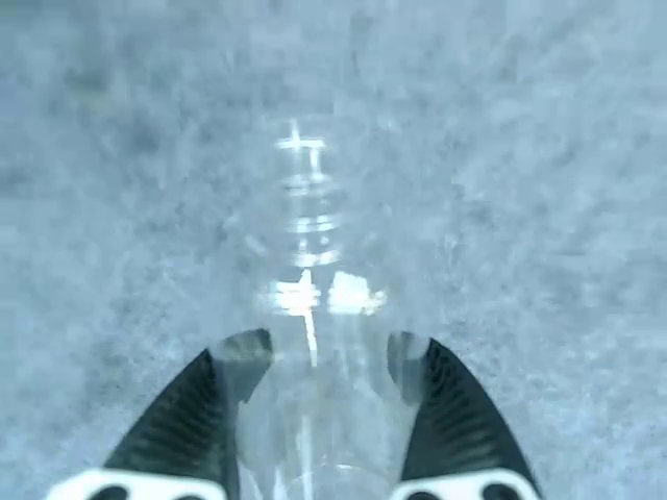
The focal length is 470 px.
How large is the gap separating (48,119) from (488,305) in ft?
0.54

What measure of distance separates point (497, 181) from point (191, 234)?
107 mm

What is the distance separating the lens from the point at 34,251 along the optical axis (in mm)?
165

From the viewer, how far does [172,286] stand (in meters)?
0.17

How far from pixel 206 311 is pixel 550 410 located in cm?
14.2

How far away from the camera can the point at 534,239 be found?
0.17 m

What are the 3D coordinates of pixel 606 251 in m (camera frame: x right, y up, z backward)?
(0.094, 0.000, -0.170)

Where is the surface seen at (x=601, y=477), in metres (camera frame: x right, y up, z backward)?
(0.110, -0.098, -0.202)

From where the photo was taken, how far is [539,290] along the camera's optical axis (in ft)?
0.57

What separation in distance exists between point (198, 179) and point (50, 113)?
0.162ft

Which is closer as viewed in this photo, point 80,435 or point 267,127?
point 267,127

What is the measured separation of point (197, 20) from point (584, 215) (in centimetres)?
14.2

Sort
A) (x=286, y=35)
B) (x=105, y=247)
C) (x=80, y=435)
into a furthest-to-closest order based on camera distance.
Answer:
(x=80, y=435) → (x=105, y=247) → (x=286, y=35)

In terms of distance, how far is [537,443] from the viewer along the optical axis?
0.644 feet

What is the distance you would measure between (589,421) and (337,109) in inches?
6.32

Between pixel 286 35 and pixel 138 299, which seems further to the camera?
pixel 138 299

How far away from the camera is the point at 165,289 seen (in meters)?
0.17

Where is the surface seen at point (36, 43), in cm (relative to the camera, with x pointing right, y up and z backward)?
(-9.4, 6.3, -14.2)

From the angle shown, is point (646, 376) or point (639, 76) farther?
point (646, 376)

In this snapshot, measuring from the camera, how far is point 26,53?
14.3 centimetres

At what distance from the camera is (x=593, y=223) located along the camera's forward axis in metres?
0.17

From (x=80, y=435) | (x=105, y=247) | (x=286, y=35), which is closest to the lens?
(x=286, y=35)

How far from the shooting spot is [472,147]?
0.512 feet
